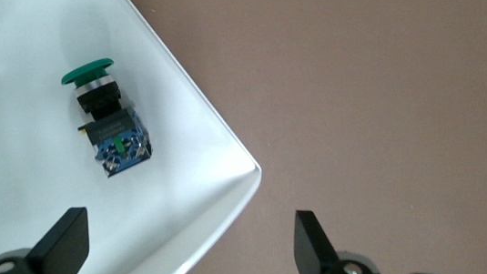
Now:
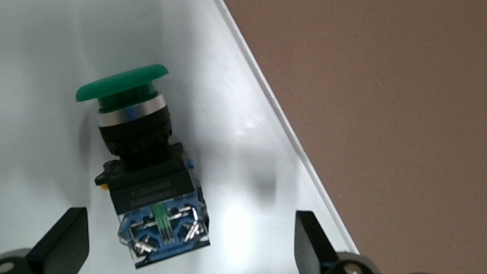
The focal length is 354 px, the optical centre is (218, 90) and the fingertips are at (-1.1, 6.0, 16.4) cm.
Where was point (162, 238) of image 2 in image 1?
[121, 158]
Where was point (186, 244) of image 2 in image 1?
[136, 159]
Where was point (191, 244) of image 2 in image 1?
[139, 158]
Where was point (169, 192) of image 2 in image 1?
[121, 128]
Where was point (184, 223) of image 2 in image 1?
[133, 148]
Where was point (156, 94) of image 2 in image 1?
[106, 74]
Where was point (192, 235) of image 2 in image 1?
[139, 154]
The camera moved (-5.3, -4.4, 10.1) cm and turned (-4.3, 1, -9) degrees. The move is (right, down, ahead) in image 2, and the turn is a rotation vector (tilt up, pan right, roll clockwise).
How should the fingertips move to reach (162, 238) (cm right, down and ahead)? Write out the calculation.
Match in image 1: (121, 158)
Lens distortion: small
Without the rotation = (121, 158) rotated by (4.3, -1, 9) degrees = (108, 115)
Shift in y = 115 − 238 = -123 px
Pixels from centre = 115 − 90 = 25 px
Depth = (focal length × move down − pixels from centre × move ahead) ÷ shift = (354 × (-4.4) − 25 × 10.1) ÷ (-123) = (-1557.6 − 252.5) ÷ (-123) = -1810.1 ÷ (-123) = 14.7 cm
Right of the camera = (x − centre x) × depth ÷ focal length = (162 − 218) × 14.7 ÷ 354 = -2.3 cm
Down from the camera = (y − centre y) × depth ÷ focal length = (238 − 90) × 14.7 ÷ 354 = 6.1 cm
From the fingertips = (right, down, depth) − fingertips = (-2.3, 6.1, 14.7) − (-1.1, 6.0, 16.4) = (-1.2, 0.1, -1.7) cm
If I closed now, would that point be between the fingertips? yes
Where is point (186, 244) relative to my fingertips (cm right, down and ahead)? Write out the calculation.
Match in image 1: (136, 159)
Lens distortion: small
Without the rotation = (136, 159) rotated by (4.3, -1, 9) degrees = (123, 118)
Shift in y = 118 − 244 = -126 px
Pixels from centre = 118 − 90 = 28 px
Depth = (focal length × move down − pixels from centre × move ahead) ÷ shift = (354 × (-4.4) − 28 × 10.1) ÷ (-126) = (-1557.6 − 282.8) ÷ (-126) = -1840.4 ÷ (-126) = 14.6 cm
Right of the camera = (x − centre x) × depth ÷ focal length = (186 − 218) × 14.6 ÷ 354 = -1.3 cm
Down from the camera = (y − centre y) × depth ÷ focal length = (244 − 90) × 14.6 ÷ 354 = 6.4 cm
From the fingertips = (right, down, depth) − fingertips = (-1.3, 6.4, 14.6) − (-1.1, 6.0, 16.4) = (-0.2, 0.4, -1.8) cm
If I closed now, would that point be between the fingertips? yes
